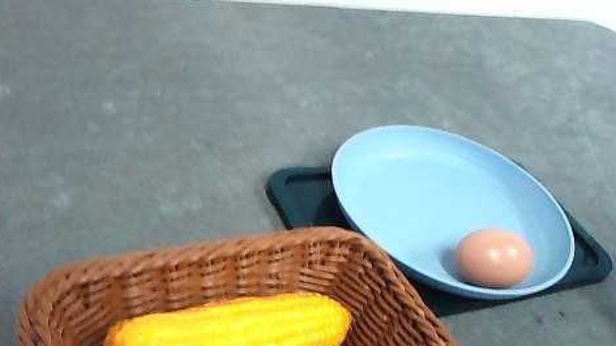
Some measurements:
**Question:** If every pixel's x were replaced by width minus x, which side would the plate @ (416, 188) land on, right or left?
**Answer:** left

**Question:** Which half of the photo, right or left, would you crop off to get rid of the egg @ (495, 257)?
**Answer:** right

